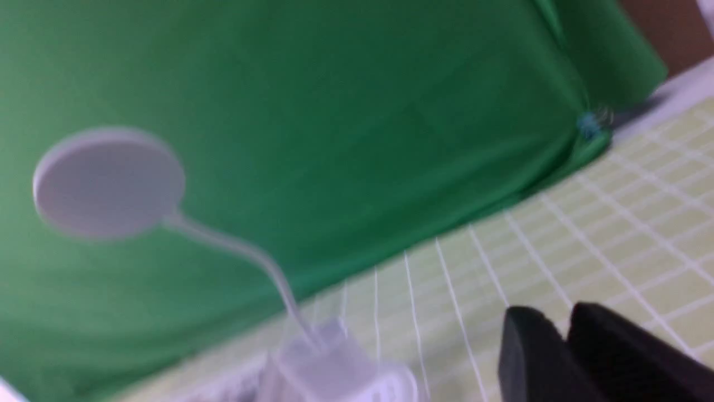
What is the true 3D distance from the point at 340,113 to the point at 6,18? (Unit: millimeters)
423 mm
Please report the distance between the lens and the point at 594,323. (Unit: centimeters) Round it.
11 cm
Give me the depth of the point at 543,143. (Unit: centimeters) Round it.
68 cm
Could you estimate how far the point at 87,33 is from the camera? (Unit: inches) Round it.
24 in
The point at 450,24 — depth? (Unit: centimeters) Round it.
62 cm
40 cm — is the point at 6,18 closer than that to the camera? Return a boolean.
False
